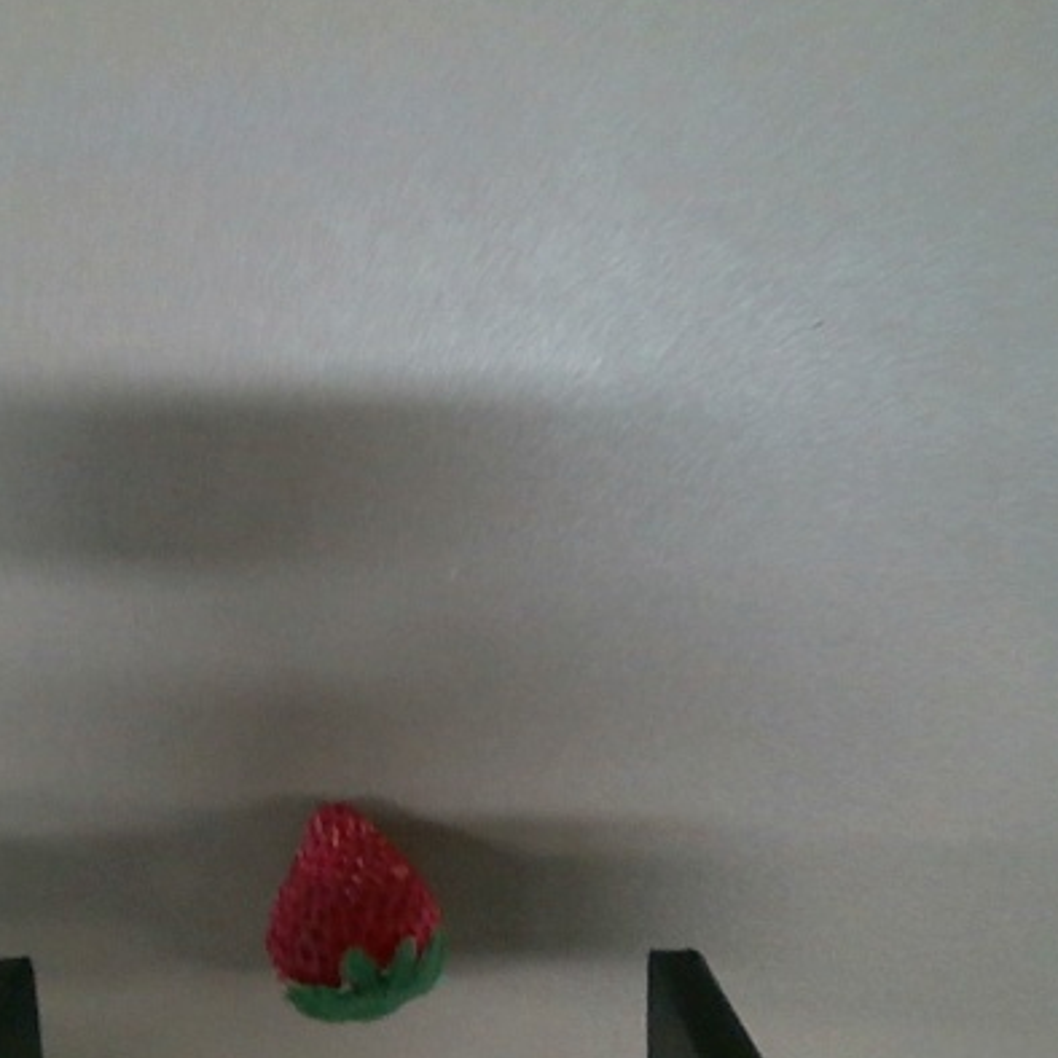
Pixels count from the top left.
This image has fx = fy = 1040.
Distance of the small red strawberry from the lens, in millimetres? Answer: Looks like 180 millimetres.
the small red strawberry, width
Answer in millimetres. Answer: It's about 29 millimetres across.
